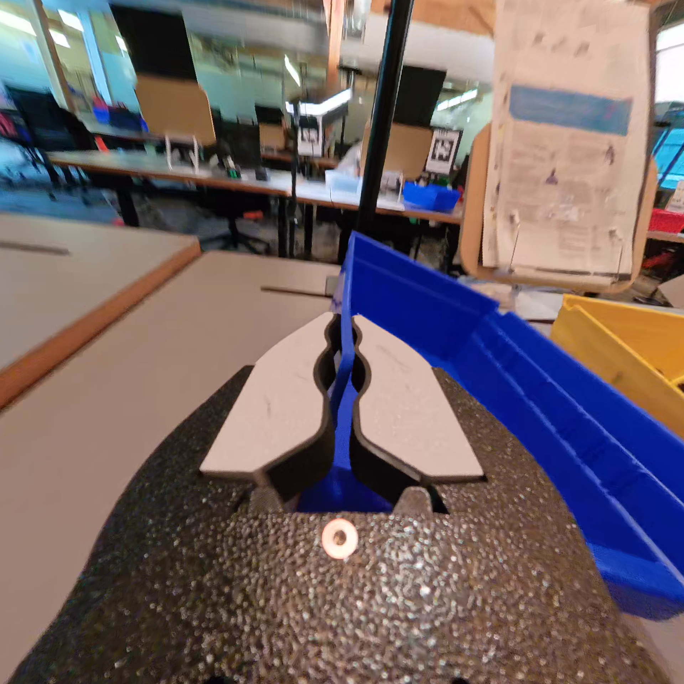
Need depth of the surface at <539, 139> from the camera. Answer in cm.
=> 44.4
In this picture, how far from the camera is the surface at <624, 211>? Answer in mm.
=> 481
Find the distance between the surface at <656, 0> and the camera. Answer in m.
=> 3.871
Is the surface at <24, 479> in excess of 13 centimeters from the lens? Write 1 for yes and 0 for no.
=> 1
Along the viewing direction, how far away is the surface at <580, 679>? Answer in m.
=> 0.036
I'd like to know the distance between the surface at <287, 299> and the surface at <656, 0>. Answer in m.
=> 7.124
